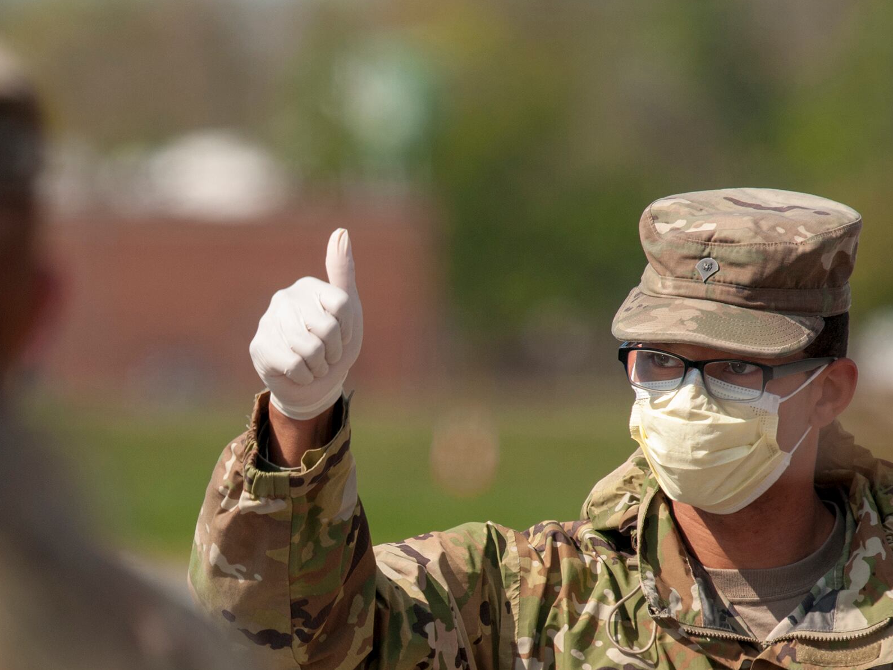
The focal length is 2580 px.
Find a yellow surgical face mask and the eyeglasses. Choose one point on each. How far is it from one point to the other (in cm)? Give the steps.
Yellow surgical face mask: at (712, 443), depth ≈ 197.8 cm
Eyeglasses: at (712, 370), depth ≈ 200.0 cm
Difference across the image ≈ 5.7 cm
Depth difference = 200.0 - 197.8 = 2.2 cm
Distance = √(difference across the image² + depth difference²) = √(5.7² + 2.2²) = 6.1 cm
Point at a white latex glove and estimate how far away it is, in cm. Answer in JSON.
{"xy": [311, 337], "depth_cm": 177.8}
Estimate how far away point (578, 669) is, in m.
1.986
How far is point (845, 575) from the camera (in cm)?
196.5
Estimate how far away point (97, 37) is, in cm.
135.3
